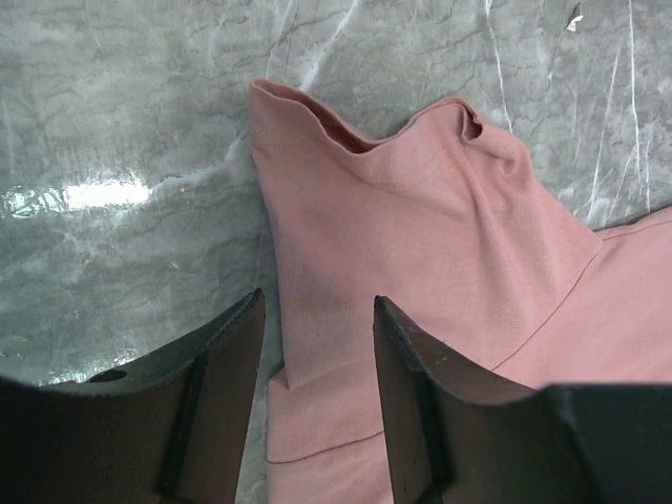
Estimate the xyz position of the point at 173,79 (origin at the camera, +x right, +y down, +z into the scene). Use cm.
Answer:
(-6.5, -7.1, 16.4)

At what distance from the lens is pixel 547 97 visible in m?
0.229

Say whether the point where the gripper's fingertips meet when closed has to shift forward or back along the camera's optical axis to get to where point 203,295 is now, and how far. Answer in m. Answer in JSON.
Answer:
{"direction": "forward", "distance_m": 0.033}

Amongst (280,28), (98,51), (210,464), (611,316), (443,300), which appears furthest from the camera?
(611,316)

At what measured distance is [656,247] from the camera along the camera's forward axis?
0.269 metres

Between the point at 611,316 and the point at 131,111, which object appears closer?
the point at 131,111

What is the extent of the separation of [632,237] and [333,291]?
20.5cm

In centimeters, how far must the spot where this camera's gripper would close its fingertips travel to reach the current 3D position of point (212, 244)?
6.1

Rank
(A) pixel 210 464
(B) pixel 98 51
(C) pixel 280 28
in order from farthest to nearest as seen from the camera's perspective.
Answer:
1. (C) pixel 280 28
2. (B) pixel 98 51
3. (A) pixel 210 464

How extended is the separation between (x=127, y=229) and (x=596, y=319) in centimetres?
28.5

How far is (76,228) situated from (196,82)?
0.249 feet

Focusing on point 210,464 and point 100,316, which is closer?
point 210,464

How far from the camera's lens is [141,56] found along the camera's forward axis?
159 mm

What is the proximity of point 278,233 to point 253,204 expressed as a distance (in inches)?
0.68

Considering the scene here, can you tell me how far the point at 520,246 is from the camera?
23.3cm

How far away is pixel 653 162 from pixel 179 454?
1.056 feet

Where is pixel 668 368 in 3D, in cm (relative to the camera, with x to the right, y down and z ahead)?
(25.3, 8.6, 30.8)

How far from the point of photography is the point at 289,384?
19.9 centimetres

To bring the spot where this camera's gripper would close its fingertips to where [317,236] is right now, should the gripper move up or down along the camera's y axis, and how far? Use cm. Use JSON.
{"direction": "up", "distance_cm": 2.6}

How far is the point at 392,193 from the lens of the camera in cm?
20.1

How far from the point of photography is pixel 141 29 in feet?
0.516

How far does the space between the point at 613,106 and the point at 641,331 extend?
0.159 m

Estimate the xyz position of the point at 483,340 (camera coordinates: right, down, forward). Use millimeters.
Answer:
(87, 50, 240)

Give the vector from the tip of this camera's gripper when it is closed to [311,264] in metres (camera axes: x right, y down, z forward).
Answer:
(-0.005, -0.013, 0.046)

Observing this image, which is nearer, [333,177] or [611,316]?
[333,177]

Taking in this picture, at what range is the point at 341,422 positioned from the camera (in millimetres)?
214

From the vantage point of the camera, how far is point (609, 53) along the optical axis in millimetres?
239
